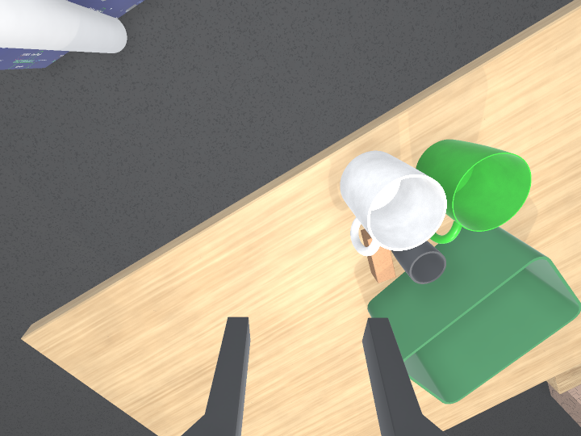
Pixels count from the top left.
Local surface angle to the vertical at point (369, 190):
0°
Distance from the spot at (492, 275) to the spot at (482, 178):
4.6 inches
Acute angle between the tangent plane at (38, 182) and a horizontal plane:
0°
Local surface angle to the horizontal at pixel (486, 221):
89°
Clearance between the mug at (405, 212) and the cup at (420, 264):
1.6 inches
